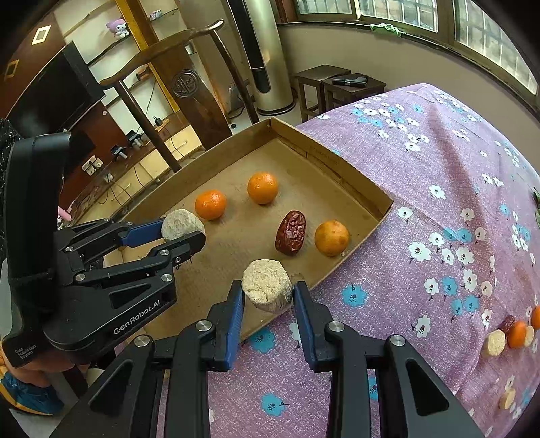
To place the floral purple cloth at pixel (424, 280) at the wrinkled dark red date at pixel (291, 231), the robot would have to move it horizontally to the left in the image.
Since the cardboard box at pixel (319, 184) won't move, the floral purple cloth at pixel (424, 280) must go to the left in the image to meet it.
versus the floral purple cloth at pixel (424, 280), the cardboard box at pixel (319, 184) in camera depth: farther
